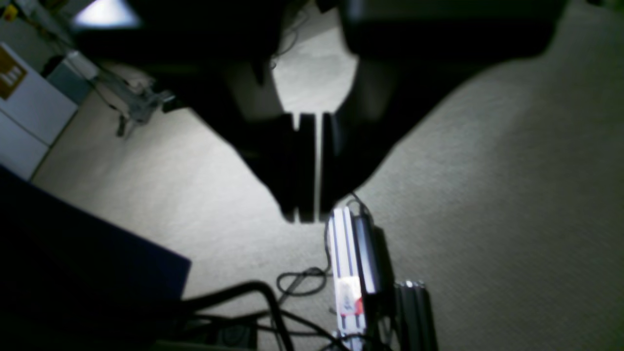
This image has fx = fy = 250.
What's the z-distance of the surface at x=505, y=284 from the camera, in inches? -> roughly 21.0 in
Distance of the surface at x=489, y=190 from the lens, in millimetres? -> roughly 646 mm
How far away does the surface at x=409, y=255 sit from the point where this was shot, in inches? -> roughly 24.7 in
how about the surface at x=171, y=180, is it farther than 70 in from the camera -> no
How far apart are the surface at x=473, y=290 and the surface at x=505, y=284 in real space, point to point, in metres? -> roughly 0.060 m
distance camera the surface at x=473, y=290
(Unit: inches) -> roughly 21.5 in
